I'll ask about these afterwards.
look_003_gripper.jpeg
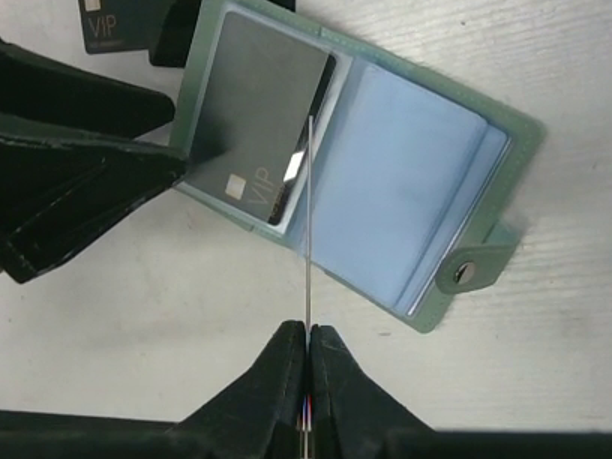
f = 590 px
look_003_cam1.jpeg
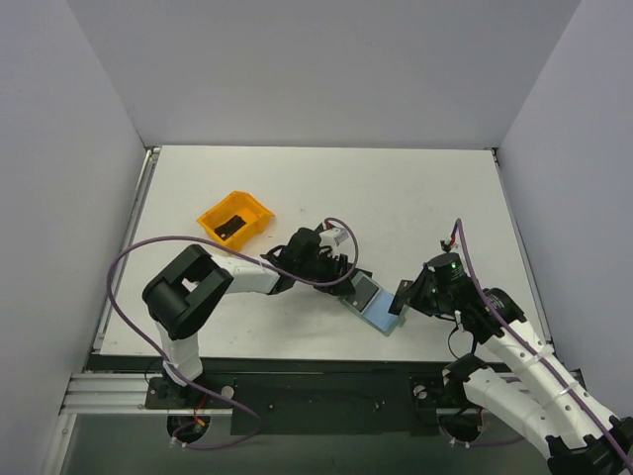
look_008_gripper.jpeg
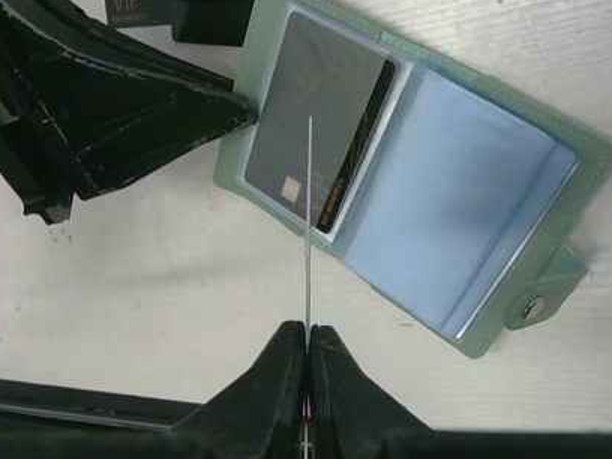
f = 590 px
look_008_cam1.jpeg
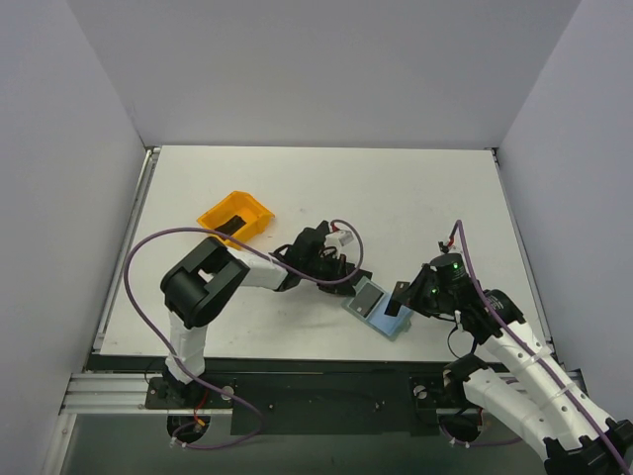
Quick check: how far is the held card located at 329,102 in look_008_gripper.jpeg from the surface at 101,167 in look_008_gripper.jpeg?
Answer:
The Euclidean distance from the held card located at 329,102 in look_008_gripper.jpeg to the surface at 101,167 in look_008_gripper.jpeg measures 10.2 centimeters.
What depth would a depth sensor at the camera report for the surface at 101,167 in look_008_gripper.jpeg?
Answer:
The camera is separated from the surface at 101,167 in look_008_gripper.jpeg by 25.9 centimeters.
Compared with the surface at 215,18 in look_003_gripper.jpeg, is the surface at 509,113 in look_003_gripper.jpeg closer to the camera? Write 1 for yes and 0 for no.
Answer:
1
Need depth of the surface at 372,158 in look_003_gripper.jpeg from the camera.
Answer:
Relative to the camera, the surface at 372,158 in look_003_gripper.jpeg sits at a depth of 25.3 centimeters.
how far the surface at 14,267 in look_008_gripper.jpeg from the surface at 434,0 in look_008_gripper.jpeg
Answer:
A string stretched from the surface at 14,267 in look_008_gripper.jpeg to the surface at 434,0 in look_008_gripper.jpeg would measure 35.6 centimeters.
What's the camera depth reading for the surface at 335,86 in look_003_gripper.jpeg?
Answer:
Relative to the camera, the surface at 335,86 in look_003_gripper.jpeg sits at a depth of 25.2 centimeters.
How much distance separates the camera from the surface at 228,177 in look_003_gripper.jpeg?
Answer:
The range from the camera to the surface at 228,177 in look_003_gripper.jpeg is 28.3 centimeters.
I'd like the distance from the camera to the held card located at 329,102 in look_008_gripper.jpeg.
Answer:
The estimated depth of the held card located at 329,102 in look_008_gripper.jpeg from the camera is 25.1 centimeters.
